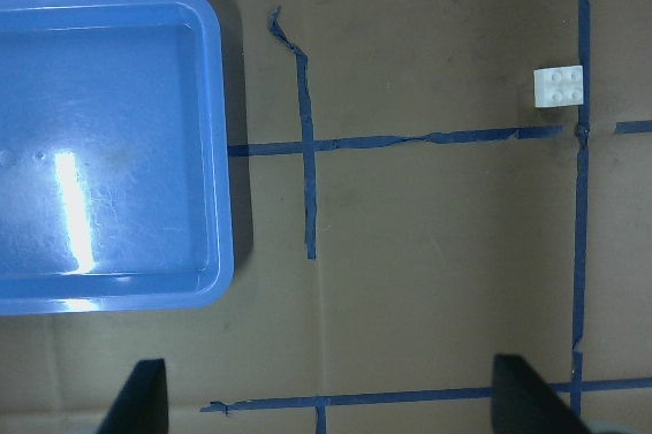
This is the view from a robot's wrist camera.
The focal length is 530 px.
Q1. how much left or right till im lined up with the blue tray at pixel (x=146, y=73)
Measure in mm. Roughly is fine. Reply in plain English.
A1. 133 millimetres to the left to line up with the blue tray at pixel (x=146, y=73).

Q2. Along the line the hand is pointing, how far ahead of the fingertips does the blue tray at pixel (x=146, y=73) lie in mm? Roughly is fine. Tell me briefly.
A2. 307 millimetres forward.

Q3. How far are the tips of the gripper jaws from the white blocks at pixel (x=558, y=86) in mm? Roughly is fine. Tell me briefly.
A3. The gap is 369 millimetres.

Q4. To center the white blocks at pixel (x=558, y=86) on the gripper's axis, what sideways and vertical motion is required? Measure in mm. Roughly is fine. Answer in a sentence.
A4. Move the gripper 209 millimetres to the right and 105 millimetres up.

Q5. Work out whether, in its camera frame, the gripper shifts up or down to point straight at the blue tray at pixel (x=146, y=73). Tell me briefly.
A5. In the picture, up.

